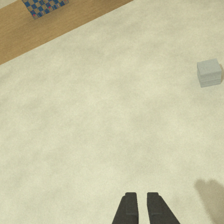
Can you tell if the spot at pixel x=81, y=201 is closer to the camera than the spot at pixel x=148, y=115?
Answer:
yep
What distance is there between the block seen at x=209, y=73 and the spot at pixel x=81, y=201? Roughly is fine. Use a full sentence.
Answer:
Going straight from the block seen at x=209, y=73 to the spot at pixel x=81, y=201 covers 23 cm.
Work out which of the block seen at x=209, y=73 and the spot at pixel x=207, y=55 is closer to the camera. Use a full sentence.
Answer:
Looking at the block seen at x=209, y=73 and the spot at pixel x=207, y=55, what sits nearer the lens is the block seen at x=209, y=73.
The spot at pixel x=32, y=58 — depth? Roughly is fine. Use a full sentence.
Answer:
Seen from the camera, the spot at pixel x=32, y=58 lies at a depth of 52 cm.
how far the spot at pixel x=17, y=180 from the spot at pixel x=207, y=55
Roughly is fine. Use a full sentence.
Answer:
Measured point to point, the spot at pixel x=17, y=180 and the spot at pixel x=207, y=55 are 35 cm apart.
